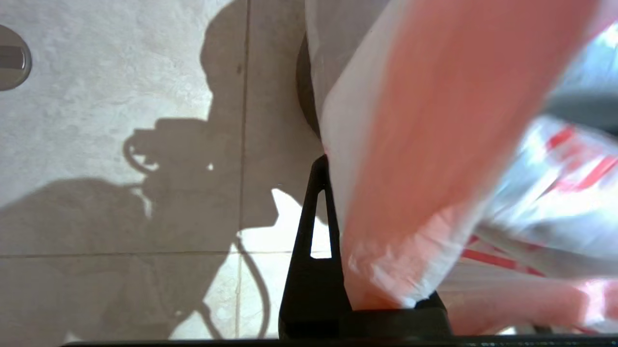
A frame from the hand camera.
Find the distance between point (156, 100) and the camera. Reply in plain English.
About 12.5 inches.
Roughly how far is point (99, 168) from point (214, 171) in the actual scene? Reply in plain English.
approx 4.4 inches
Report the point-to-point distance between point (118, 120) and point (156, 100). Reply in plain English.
1.6 inches or so.
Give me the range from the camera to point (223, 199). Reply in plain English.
Roughly 13.7 inches from the viewpoint.
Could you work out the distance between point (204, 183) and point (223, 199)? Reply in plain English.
Roughly 1.0 inches in a straight line.
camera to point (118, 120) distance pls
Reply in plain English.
12.3 inches or so.
